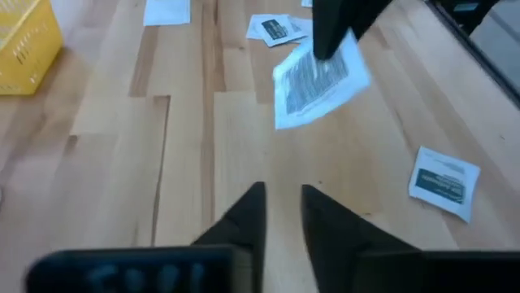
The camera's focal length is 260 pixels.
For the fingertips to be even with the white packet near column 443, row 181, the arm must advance 10.0cm.
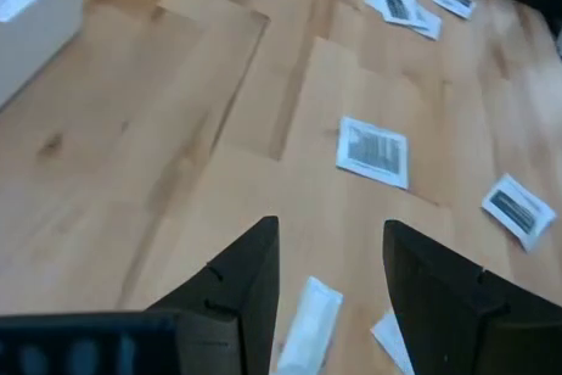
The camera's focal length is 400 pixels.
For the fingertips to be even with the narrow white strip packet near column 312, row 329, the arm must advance 6.9cm.
